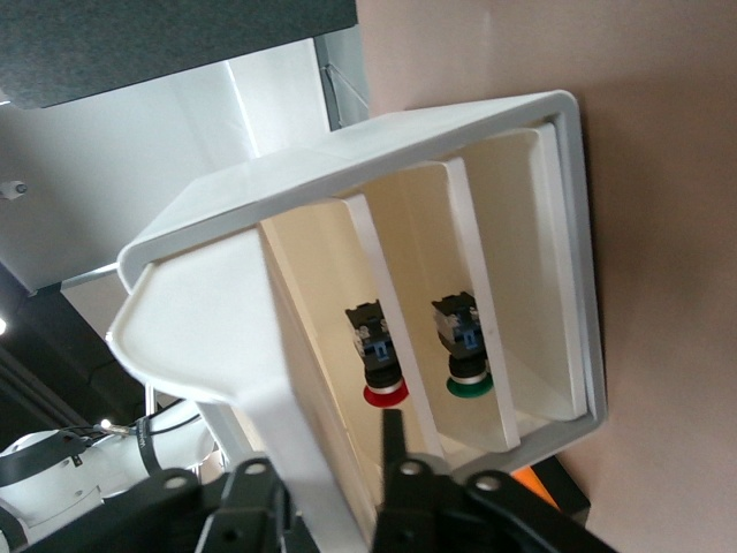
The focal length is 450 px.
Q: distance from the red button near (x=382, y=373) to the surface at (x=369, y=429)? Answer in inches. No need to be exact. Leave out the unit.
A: 3
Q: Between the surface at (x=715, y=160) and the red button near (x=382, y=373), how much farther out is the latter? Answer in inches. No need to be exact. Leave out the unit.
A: 5
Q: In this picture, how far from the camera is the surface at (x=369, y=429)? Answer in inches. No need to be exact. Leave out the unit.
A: 15
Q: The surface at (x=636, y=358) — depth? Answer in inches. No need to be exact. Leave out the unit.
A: 13
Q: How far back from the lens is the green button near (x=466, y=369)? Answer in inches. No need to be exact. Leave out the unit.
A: 14
